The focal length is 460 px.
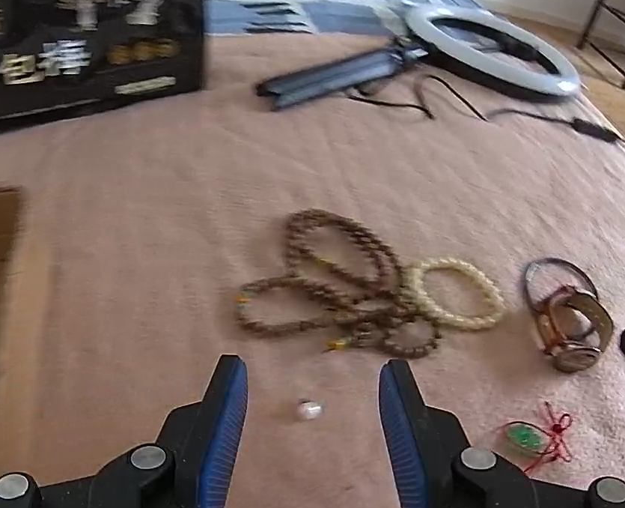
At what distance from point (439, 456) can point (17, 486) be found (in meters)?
0.08

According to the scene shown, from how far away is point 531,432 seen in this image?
230mm

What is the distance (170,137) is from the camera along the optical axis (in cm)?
34.6

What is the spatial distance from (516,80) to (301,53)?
0.797 feet

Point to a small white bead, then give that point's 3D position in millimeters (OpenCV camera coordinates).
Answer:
[309, 407], at (-1, 77, 223)

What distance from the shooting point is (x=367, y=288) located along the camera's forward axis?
0.919ft

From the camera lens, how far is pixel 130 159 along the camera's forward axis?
324 mm

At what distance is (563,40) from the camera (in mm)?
1629

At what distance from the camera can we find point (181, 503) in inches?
2.70

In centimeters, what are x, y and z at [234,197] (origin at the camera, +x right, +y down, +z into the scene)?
(-5.4, -3.9, 31.4)

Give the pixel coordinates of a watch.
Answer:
[572,327]

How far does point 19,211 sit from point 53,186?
8.6cm

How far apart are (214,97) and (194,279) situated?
198mm

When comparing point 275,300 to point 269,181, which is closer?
point 275,300

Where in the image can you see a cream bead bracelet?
[455,293]

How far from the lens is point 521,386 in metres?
0.25

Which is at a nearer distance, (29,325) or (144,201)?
(29,325)

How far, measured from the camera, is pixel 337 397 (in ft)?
0.77

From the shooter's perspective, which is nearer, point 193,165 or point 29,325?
point 29,325

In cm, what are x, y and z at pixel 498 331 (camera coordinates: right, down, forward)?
(11.8, 4.9, 27.4)
